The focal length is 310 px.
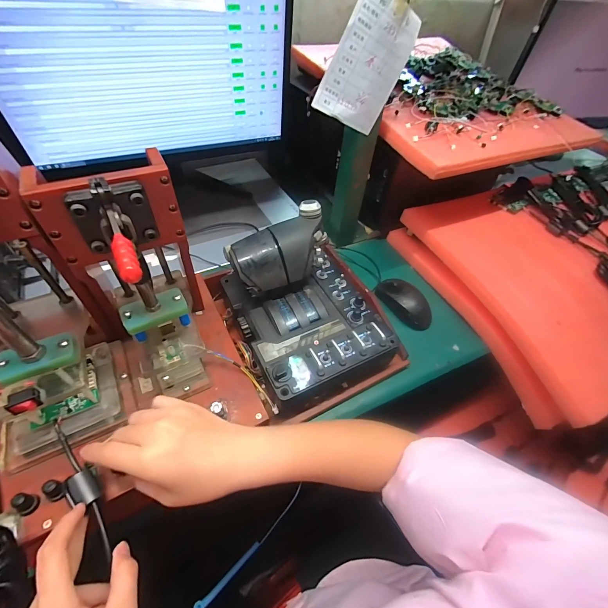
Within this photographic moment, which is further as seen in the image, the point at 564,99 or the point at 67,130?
the point at 564,99

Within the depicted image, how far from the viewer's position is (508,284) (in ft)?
1.61

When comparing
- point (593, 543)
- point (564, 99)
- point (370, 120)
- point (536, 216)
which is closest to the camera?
point (593, 543)

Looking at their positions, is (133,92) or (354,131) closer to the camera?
(354,131)

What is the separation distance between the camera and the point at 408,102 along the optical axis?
54.2cm

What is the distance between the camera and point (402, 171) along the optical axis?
537 mm

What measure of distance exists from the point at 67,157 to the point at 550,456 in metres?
1.07

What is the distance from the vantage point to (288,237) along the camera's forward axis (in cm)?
43.2

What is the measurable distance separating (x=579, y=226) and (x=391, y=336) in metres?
0.46

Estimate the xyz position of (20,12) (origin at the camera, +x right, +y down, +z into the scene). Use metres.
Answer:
(-0.383, -0.394, 0.421)

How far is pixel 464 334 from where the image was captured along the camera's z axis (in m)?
0.52

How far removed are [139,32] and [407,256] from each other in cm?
58.8

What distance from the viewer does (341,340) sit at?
419 mm

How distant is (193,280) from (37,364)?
0.550 ft

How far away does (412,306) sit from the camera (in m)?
0.51

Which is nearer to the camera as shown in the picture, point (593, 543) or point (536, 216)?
point (593, 543)

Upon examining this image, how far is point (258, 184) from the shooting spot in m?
0.75

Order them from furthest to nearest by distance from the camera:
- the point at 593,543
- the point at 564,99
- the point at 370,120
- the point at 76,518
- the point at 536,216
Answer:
the point at 564,99 → the point at 536,216 → the point at 370,120 → the point at 76,518 → the point at 593,543

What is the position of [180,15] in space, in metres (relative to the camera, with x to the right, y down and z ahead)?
(-0.196, -0.459, 0.496)

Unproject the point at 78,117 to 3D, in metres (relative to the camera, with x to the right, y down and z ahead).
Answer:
(-0.388, -0.320, 0.535)

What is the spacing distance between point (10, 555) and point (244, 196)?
0.64 meters

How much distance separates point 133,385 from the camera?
34.9 cm

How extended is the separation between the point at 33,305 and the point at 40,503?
0.957 feet
